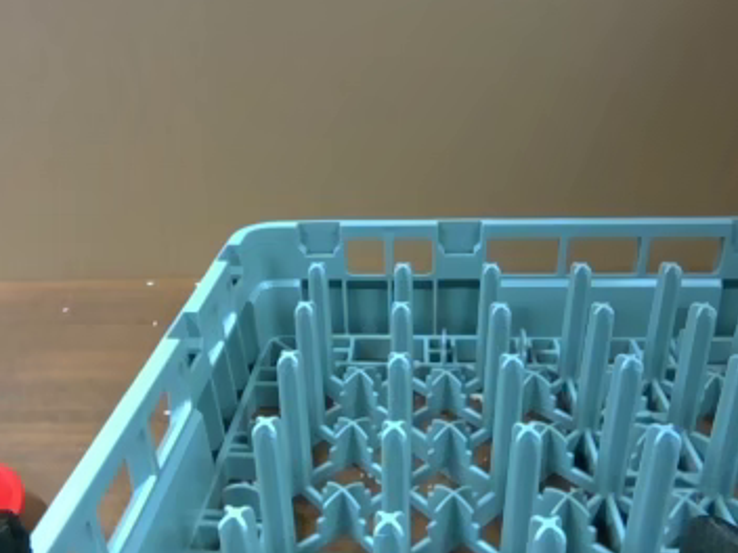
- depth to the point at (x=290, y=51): 55.9 centimeters
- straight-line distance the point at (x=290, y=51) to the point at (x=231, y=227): 16.6 centimeters
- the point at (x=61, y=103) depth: 58.6 centimeters
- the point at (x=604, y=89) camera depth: 55.9 centimeters
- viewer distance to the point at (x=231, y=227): 62.5 centimeters
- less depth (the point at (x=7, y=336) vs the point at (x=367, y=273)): the point at (x=367, y=273)
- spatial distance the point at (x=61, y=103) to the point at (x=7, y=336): 20.5 centimeters
